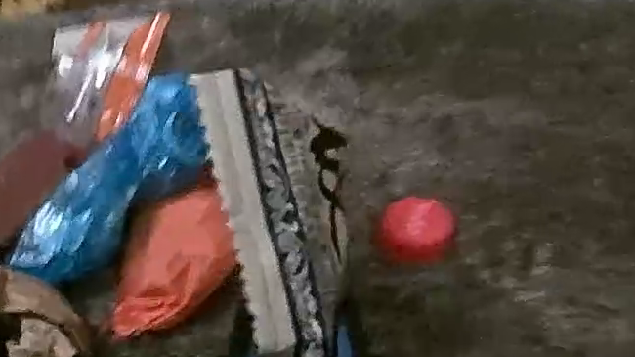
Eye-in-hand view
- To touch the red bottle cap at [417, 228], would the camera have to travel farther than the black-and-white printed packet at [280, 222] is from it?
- yes
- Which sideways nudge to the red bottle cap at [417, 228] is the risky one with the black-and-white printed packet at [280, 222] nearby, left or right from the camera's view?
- left
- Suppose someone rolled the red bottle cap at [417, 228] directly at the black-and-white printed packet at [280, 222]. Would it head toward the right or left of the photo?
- left
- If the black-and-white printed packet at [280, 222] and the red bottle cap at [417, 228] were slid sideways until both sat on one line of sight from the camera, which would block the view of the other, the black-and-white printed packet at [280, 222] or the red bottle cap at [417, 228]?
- the black-and-white printed packet
